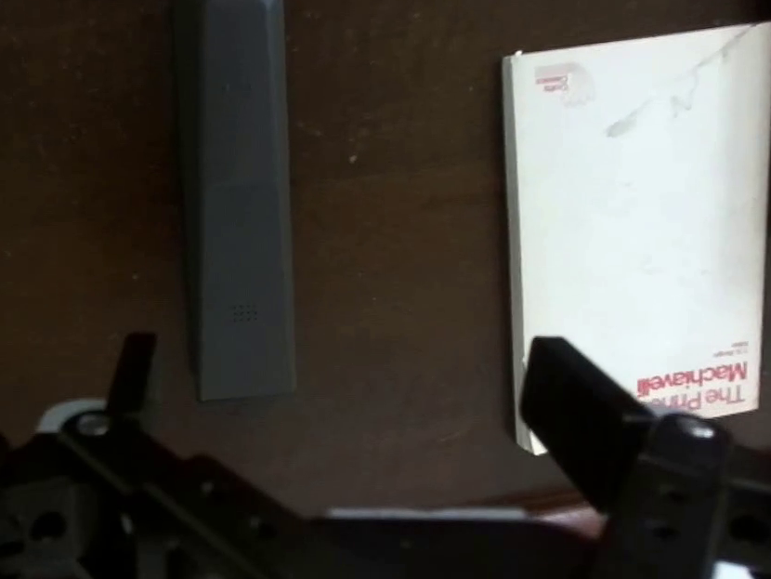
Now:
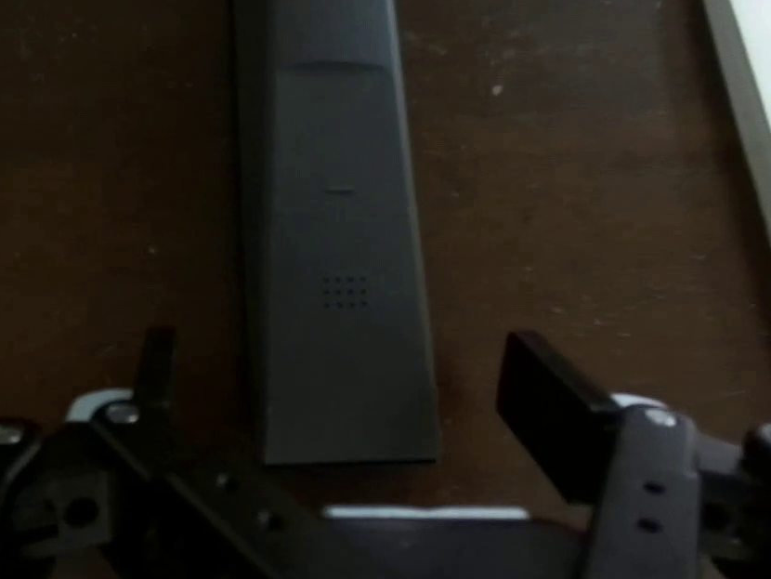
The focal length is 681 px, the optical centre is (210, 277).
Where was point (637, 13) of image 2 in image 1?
[455, 96]
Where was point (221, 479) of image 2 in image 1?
on the gripper
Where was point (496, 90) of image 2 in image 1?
[352, 159]
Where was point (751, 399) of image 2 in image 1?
[477, 342]
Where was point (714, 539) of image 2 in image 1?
on the gripper
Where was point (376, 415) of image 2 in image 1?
[260, 374]
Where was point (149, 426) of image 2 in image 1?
on the gripper
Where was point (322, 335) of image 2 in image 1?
[232, 336]
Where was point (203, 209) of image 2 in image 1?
[163, 251]
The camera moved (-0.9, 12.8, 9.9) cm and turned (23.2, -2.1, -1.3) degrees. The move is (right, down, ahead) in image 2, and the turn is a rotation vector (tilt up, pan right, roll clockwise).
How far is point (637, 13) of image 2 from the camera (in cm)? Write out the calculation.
Match in image 1: (455, 96)
Lens distortion: small
With the camera's turn undone = (455, 96) rotated by (-23.2, 2.1, 1.3) degrees = (479, 382)
Parallax in y = 382 − 13 = 369 px
Pixels from centre = 382 − 277 = 105 px
Depth = (focal length × move down − pixels from centre × move ahead) / parallax = (681 × 12.8 − 105 × 9.9) / 369 = (8716.8 − 1039.5) / 369 = 7677.3 / 369 = 20.8 cm
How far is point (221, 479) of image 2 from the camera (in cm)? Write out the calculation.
Match in image 1: it moves with the camera, so can't triangulate
Estimated depth ≈ 9.4 cm
